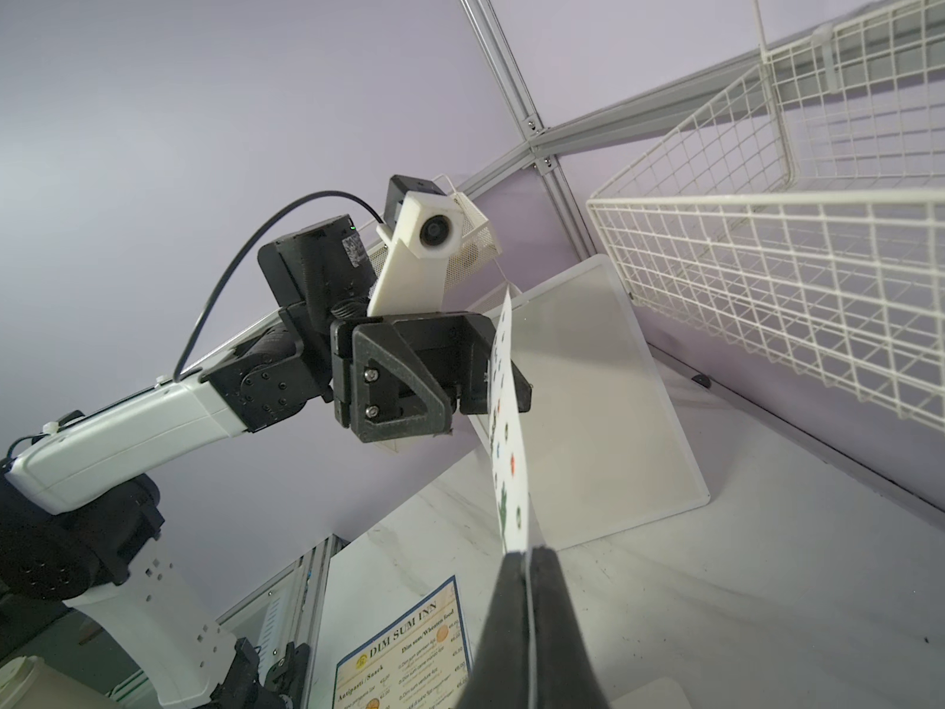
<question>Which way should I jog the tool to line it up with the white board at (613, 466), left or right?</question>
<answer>right</answer>
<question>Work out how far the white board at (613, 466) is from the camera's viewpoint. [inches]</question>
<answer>19.1 in</answer>
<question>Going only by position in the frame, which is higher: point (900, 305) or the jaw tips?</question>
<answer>point (900, 305)</answer>
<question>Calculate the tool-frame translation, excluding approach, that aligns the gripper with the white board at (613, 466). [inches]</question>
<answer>4.1 in to the right, then 9.8 in down</answer>
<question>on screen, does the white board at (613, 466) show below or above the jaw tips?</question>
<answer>above</answer>
